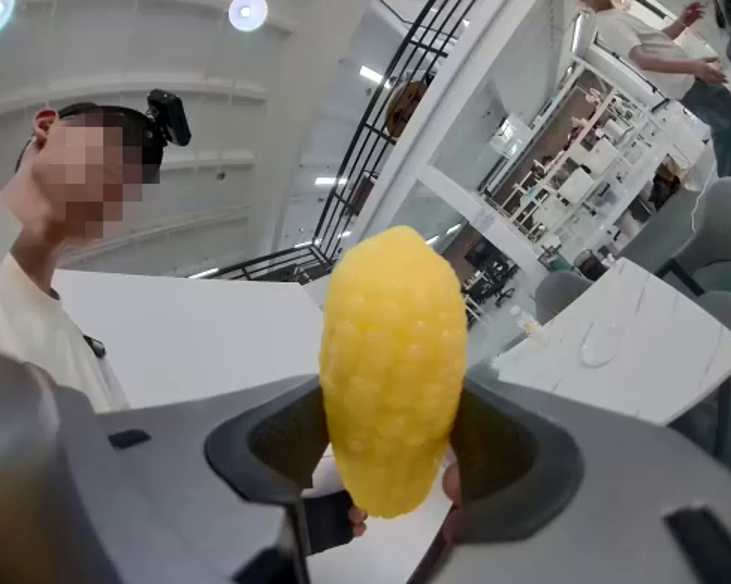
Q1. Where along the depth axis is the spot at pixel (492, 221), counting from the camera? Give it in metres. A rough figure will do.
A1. 2.21 m

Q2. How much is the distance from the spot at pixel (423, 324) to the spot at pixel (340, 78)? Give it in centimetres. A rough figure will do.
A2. 515 cm

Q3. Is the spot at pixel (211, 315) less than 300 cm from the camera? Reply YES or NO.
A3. YES

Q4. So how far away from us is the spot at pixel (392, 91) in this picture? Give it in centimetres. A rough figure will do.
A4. 242 cm

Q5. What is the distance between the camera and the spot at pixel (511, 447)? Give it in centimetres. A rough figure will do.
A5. 6 cm

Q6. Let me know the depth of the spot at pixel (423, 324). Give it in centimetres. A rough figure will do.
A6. 8 cm

